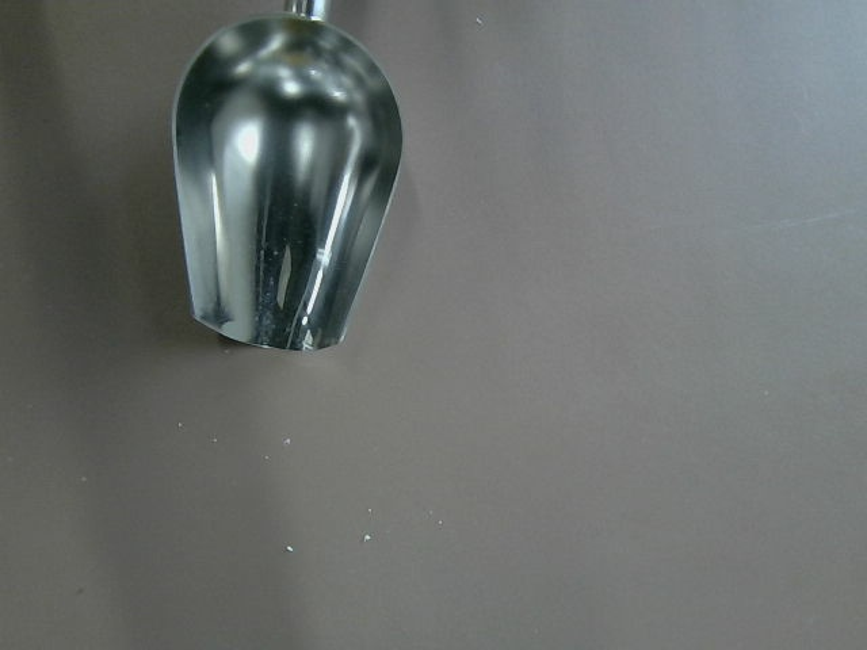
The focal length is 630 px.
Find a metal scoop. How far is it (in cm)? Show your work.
Position in the image: (287, 118)
Edges: (176, 174), (396, 174)
Apparent span = 396 - 176 = 220 px
Actual span ~ 9.4 cm
Distance from the camera = focal length * actual span / apparent span = 630 * 9.4 / 220 = 26.9 cm
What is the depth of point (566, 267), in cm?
31.7
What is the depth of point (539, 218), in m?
0.314
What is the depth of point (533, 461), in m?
0.324
